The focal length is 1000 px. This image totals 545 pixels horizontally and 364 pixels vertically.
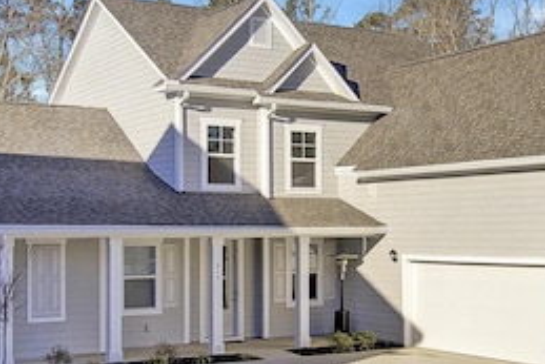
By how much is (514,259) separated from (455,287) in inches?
71.6

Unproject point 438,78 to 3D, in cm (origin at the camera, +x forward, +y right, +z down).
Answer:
(2188, 369, -229)

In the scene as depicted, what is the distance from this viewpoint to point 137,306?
1945 centimetres

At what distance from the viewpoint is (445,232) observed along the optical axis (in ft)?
61.8

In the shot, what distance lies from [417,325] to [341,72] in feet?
21.5

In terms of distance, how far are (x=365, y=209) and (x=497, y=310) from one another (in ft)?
13.7

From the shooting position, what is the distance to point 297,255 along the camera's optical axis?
64.7 ft

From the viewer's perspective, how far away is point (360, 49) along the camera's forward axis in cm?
2473

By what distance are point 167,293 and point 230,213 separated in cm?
205

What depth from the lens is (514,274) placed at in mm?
17420

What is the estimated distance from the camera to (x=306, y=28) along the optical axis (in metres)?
25.1

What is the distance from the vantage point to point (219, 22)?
21.6 meters

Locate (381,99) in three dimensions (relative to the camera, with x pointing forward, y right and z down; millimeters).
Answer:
(22607, 2501, -1875)

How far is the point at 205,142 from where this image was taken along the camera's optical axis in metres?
20.3

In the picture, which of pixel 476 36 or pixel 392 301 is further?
pixel 476 36

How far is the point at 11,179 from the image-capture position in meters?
18.5

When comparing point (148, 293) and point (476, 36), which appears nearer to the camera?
point (148, 293)

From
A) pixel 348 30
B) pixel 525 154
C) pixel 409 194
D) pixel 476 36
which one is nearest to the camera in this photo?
pixel 525 154

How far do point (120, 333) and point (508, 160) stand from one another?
7.58 m

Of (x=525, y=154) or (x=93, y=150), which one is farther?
(x=93, y=150)

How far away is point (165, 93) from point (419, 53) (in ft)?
27.9

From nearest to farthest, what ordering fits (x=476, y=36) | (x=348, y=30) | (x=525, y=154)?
(x=525, y=154) < (x=348, y=30) < (x=476, y=36)

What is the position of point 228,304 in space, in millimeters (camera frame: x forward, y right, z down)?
(20665, -897, 2504)
